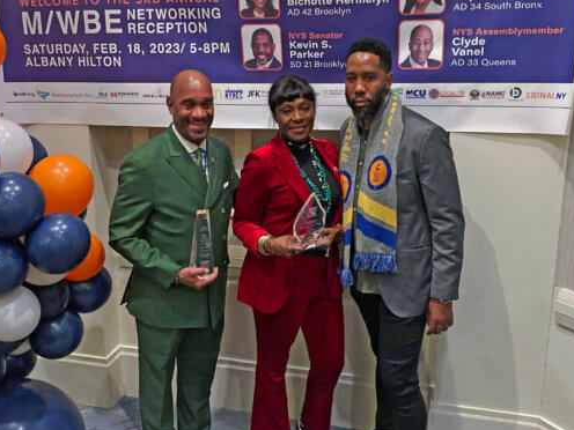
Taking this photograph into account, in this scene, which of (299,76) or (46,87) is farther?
(46,87)

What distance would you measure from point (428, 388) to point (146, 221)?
1.37 m

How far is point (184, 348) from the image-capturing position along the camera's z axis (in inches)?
88.8

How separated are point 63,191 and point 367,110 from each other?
103 centimetres

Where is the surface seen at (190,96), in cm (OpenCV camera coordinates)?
(-33, -40, 193)

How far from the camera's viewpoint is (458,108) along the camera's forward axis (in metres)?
2.12

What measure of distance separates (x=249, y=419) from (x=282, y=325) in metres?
0.80

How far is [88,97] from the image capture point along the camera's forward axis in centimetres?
247

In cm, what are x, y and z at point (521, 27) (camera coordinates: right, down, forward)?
(82, -66, 198)

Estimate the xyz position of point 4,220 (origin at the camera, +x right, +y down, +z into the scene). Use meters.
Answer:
(-0.78, 0.01, 1.58)

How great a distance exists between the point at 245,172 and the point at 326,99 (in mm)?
483

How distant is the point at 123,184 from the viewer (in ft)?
6.48

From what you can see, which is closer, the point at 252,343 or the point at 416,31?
the point at 416,31

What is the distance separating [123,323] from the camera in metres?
2.88

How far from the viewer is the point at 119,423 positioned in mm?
2700

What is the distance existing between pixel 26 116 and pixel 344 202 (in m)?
1.54

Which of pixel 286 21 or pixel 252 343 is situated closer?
pixel 286 21

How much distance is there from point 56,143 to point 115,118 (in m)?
0.33

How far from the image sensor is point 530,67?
78.8 inches

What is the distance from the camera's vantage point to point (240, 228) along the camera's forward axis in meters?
2.08

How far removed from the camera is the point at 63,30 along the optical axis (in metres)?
2.41
